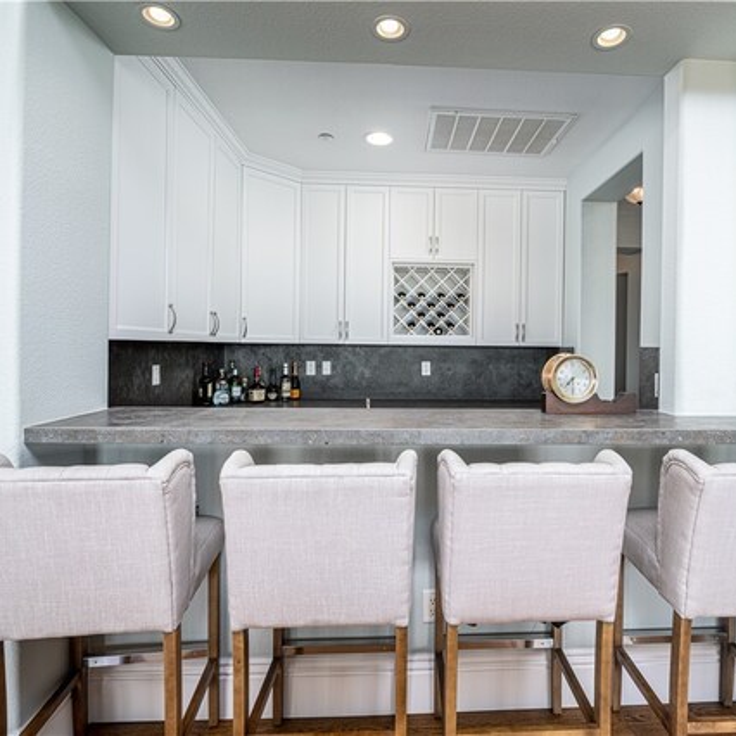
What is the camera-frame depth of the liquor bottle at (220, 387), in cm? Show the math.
Edge pixels: (221, 368), (220, 406)
Physical span across the line of sight ≈ 23.3 cm
Apparent span = √((221 - 220)² + (406 - 368)²) = 38 px
Focal length ≈ 540 px
Depth = focal length · physical span / apparent span = 540 · 23.3 / 38 = 331.1 cm
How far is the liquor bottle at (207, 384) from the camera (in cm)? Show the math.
Edge pixels: (207, 361), (206, 406)
Physical span across the line of sight ≈ 27.4 cm
Apparent span = √((207 - 206)² + (406 - 361)²) = 45 px
Depth = focal length · physical span / apparent span = 540 · 27.4 / 45 = 328.8 cm
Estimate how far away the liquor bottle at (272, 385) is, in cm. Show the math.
Edge pixels: (274, 369), (271, 401)
Physical span across the line of sight ≈ 22.8 cm
Apparent span = √((274 - 271)² + (401 - 369)²) = 32 px
Depth = focal length · physical span / apparent span = 540 · 22.8 / 32 = 384.8 cm
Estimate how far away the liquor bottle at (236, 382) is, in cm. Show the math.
Edge pixels: (234, 361), (236, 404)
Physical span across the line of sight ≈ 28.0 cm
Apparent span = √((236 - 234)² + (404 - 361)²) = 43 px
Depth = focal length · physical span / apparent span = 540 · 28.0 / 43 = 351.6 cm
